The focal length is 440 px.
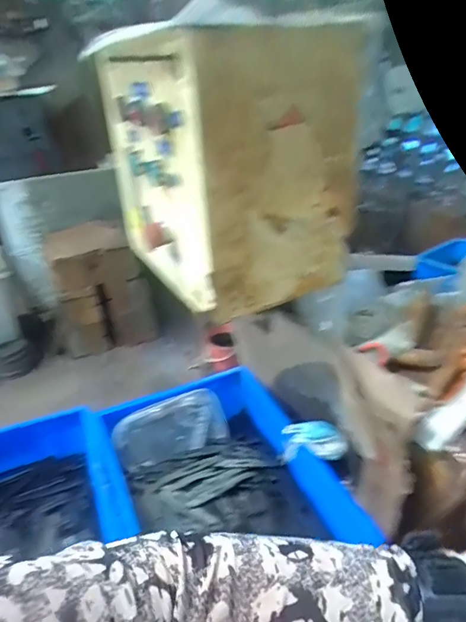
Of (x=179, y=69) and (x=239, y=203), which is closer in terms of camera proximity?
(x=179, y=69)

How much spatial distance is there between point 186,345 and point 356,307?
5.172 feet

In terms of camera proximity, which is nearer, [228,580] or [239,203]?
[228,580]

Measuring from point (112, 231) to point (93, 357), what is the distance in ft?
2.301

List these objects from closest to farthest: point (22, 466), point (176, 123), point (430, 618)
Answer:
point (430, 618) → point (176, 123) → point (22, 466)

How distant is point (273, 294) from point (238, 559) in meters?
0.347

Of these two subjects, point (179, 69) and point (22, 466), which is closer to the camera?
point (179, 69)

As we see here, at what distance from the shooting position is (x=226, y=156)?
0.438 m

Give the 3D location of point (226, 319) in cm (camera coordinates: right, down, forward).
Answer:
(-0.8, 0.9, 52.6)

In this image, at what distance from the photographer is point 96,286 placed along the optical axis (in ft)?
7.818

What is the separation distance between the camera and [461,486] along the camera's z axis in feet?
1.690

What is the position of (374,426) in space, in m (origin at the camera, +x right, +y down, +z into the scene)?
(0.167, 0.136, 0.521)

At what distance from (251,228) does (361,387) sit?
236 millimetres

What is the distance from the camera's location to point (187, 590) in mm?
210

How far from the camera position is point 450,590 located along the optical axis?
0.238 meters

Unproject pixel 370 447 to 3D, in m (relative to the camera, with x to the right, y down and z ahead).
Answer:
(0.170, 0.168, 0.549)

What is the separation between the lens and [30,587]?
6.72 inches

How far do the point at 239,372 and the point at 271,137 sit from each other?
50.0cm

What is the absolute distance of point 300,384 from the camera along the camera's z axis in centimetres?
74.1

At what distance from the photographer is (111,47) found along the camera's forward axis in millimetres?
499

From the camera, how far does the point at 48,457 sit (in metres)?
0.823

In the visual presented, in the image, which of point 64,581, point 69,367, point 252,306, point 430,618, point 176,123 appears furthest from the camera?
point 69,367

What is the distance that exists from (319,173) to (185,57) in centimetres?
18.7
